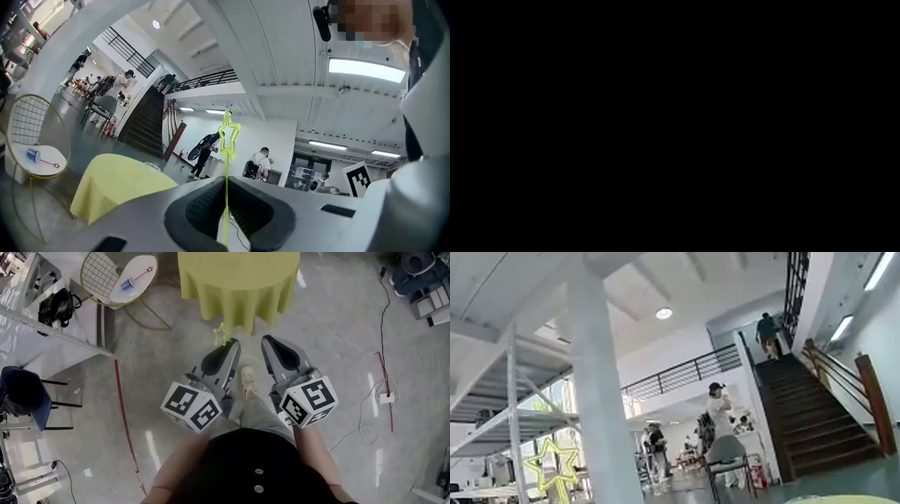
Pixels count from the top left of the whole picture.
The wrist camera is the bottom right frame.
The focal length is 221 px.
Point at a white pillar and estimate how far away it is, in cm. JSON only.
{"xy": [600, 409], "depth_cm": 133.5}
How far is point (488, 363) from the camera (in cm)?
123.1
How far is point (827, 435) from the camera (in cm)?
281.7
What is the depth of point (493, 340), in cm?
219.0
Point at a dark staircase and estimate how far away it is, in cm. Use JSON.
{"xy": [809, 415], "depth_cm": 336.6}
